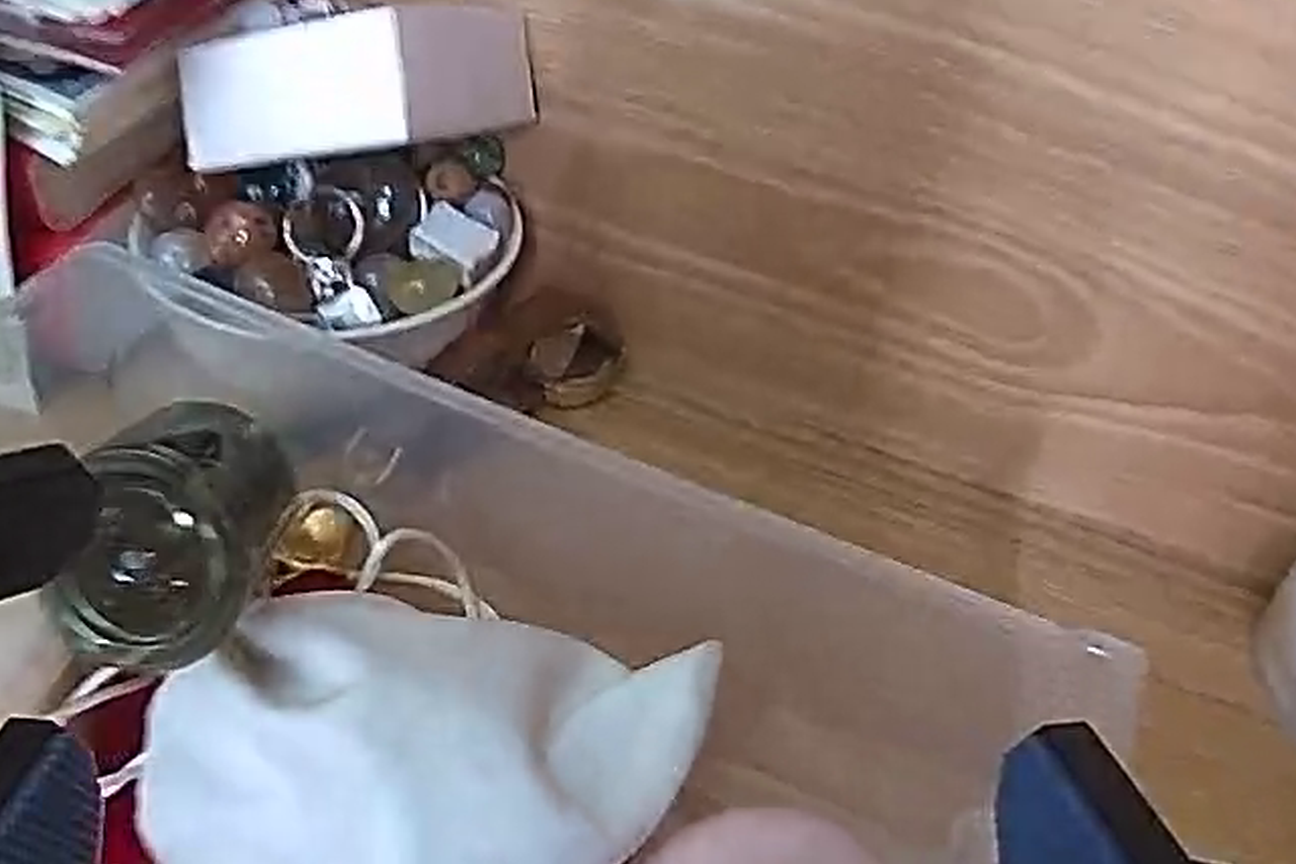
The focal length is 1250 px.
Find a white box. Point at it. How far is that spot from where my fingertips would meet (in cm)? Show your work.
Where the fingertips would meet: pixel (552, 756), depth ≈ 12.9 cm
White box: pixel (375, 75), depth ≈ 29.8 cm
Ahead = object depth - fingertip depth = 29.8 - 12.9 = 16.9 cm
Right of the fingertips ≈ -4.2 cm
Down from the fingertips ≈ -11.9 cm
Total distance = √(ahead² + right² + down²) = √(16.9² + (-4.2)² + (-11.9)²) = 21.1 cm
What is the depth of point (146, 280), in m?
0.29
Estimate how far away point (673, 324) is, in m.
0.39
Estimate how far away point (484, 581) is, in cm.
29.1
